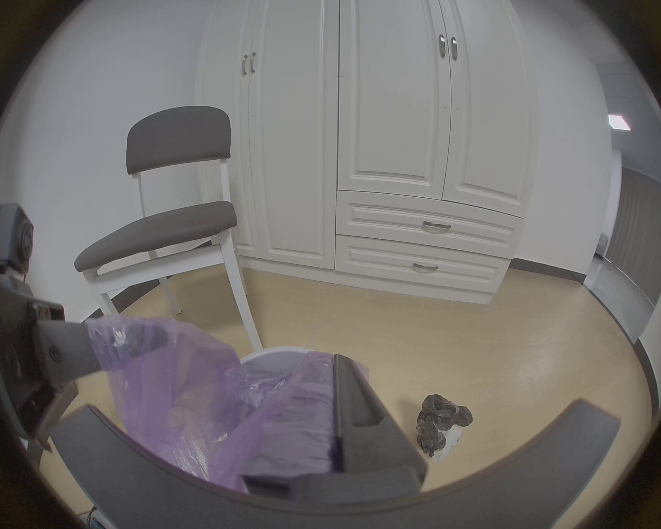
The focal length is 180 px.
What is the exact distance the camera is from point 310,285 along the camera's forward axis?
0.875 m

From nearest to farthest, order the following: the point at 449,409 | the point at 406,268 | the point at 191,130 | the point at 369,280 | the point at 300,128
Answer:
the point at 449,409, the point at 191,130, the point at 300,128, the point at 406,268, the point at 369,280

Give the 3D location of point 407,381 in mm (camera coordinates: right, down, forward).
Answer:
(219, 337, 436)

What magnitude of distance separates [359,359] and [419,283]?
444 millimetres

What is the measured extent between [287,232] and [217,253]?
50.6 cm

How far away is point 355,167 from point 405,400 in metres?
0.762

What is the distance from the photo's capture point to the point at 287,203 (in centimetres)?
74.4

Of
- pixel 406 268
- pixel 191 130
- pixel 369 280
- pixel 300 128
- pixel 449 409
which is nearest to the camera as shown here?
pixel 449 409

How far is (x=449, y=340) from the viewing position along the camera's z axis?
556 mm

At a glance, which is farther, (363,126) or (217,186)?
(217,186)

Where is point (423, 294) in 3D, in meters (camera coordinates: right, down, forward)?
(0.434, 0.141, 0.776)

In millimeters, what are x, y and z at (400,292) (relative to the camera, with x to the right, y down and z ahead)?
(327, 133, 809)

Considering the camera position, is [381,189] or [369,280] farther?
[369,280]

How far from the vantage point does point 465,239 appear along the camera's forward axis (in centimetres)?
59.6

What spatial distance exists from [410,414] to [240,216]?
1.043m

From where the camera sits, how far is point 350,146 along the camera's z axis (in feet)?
1.884

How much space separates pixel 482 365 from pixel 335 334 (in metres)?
0.529

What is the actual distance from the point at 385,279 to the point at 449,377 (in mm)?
480

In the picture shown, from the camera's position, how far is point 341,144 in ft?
1.900

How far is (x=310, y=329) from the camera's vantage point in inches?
24.70

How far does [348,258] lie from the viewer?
79.4 centimetres

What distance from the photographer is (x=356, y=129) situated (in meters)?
0.539
